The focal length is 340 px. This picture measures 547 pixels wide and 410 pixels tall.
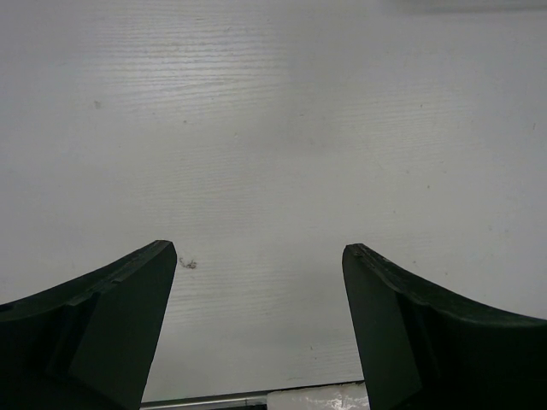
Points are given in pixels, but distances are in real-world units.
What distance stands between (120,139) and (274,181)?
140mm

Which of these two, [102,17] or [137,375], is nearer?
[137,375]

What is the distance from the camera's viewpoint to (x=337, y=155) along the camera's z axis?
0.303 metres

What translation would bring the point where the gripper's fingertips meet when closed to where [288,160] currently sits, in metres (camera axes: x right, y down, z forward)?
(0.022, -0.062, 0.152)

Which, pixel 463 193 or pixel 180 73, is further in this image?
pixel 463 193

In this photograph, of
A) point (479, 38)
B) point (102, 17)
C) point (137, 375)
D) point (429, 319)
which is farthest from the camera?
point (479, 38)

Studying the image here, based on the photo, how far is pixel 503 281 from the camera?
13.05 inches

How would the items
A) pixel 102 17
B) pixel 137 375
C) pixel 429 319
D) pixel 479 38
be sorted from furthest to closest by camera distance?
pixel 479 38
pixel 102 17
pixel 137 375
pixel 429 319

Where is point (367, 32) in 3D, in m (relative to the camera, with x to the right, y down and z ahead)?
(0.085, -0.155, 0.289)

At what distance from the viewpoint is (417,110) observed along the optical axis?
302 millimetres

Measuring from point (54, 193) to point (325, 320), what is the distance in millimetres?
277

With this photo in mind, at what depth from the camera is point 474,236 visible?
1.058 ft

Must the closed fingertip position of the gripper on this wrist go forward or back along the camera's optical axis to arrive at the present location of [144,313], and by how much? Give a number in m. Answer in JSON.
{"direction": "back", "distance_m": 0.035}

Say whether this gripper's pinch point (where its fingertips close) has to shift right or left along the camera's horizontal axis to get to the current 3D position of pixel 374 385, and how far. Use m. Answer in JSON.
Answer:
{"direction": "right", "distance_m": 0.040}

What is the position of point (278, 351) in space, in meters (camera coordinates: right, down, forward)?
(0.008, 0.139, 0.328)

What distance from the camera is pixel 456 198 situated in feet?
1.036

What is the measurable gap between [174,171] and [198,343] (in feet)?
0.547

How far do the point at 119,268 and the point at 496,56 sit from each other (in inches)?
13.98

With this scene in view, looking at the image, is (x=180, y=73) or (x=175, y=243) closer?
(x=180, y=73)

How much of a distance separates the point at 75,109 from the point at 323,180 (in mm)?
225

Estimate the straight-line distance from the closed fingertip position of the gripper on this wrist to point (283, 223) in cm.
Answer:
16.1

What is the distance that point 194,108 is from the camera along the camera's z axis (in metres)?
0.290

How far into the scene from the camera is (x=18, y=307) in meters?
0.072

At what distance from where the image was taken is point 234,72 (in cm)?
28.8

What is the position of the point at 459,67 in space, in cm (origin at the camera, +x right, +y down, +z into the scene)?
(17.1, -12.9, 29.8)

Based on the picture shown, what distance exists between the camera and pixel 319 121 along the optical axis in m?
0.298

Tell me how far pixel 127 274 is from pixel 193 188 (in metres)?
0.205
